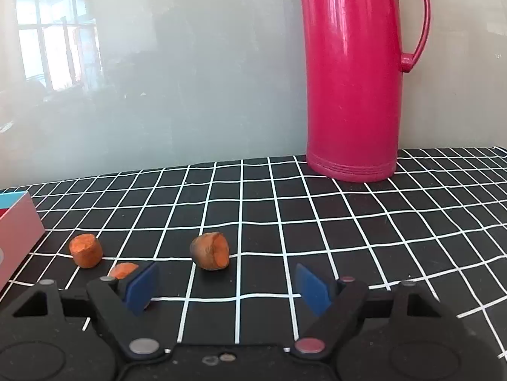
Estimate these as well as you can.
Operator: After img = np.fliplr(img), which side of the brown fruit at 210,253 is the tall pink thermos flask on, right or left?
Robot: Left.
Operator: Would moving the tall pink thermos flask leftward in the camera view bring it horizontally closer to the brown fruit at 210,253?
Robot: Yes.
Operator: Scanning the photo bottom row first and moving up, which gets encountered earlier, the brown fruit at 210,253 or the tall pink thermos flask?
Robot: The brown fruit.
